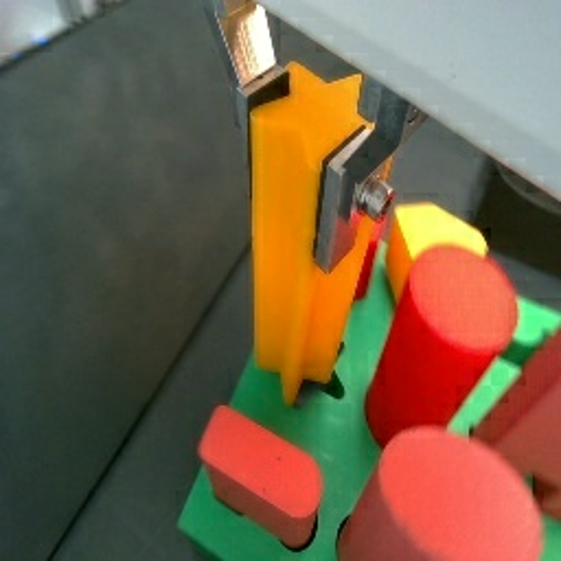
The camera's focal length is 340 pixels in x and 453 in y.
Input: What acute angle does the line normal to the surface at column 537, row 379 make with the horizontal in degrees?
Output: 1
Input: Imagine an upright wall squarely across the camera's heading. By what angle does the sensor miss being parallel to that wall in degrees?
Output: 49
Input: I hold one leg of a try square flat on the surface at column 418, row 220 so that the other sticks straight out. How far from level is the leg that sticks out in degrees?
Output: 90
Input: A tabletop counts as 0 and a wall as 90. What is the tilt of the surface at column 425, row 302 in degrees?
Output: 1
